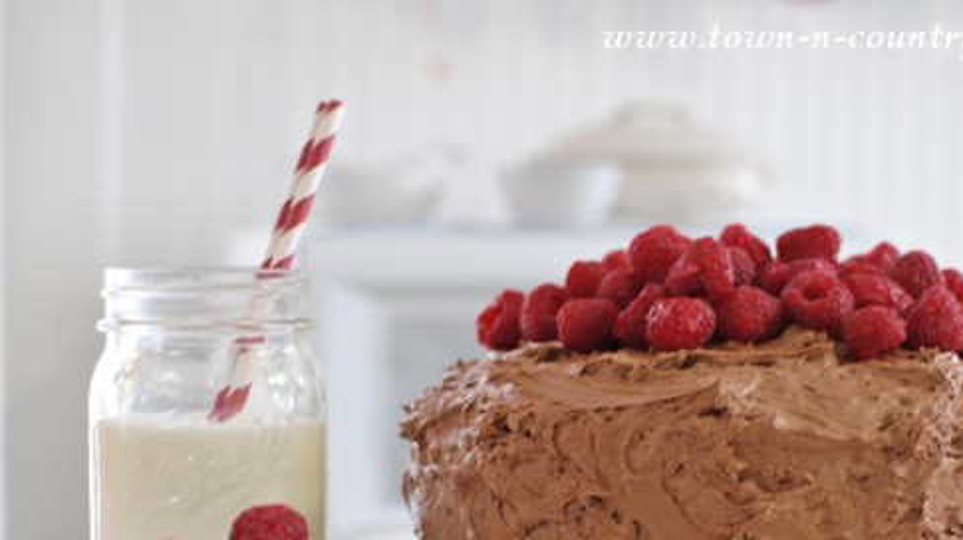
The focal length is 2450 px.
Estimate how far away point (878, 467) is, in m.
0.786
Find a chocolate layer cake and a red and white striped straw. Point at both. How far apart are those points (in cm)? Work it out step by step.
Chocolate layer cake: at (749, 495), depth ≈ 78.2 cm
Red and white striped straw: at (284, 243), depth ≈ 84.1 cm
Difference in the image plane ≈ 17.7 cm
Depth difference = 84.1 - 78.2 = 5.9 cm
Total distance = sqrt(difference in the image plane^2 + depth difference^2) = sqrt(17.7^2 + 5.9^2) = 18.7 cm
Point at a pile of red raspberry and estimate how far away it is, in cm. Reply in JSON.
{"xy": [753, 298], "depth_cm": 82.2}
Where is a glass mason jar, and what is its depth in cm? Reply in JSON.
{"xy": [201, 411], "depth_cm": 83.2}
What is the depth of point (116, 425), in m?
0.828
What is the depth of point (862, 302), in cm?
82.9
